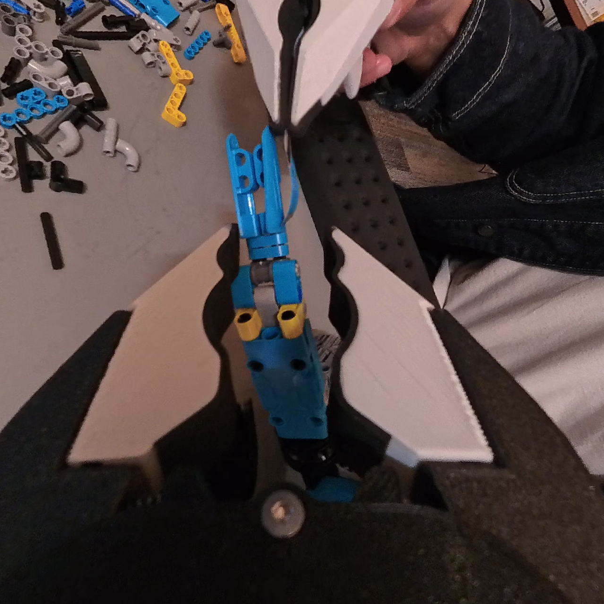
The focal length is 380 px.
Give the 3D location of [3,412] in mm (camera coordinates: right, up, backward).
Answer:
(-134, -48, -170)

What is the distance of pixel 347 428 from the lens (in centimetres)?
7.6

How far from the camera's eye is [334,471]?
0.184 meters

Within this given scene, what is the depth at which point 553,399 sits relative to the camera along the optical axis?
353 mm

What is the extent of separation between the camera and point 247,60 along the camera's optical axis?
320mm

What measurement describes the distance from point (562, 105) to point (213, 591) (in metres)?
0.426

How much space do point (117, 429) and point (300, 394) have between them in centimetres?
8.8

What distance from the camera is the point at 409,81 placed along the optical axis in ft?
0.968

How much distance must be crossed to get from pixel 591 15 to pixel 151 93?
7.646 feet

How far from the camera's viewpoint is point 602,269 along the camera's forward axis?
33.0 cm

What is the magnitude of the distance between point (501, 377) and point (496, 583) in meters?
0.039

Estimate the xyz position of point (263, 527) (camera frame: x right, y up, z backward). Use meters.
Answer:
(-0.005, -0.029, -0.053)

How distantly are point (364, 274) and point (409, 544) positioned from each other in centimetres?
6.7

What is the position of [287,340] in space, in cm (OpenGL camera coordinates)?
(-0.6, -1.3, -13.4)

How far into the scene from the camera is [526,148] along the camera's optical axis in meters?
0.362

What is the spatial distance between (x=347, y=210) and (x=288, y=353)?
8.49 inches

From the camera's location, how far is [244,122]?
0.300m

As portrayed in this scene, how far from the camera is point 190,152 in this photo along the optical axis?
26.1 centimetres
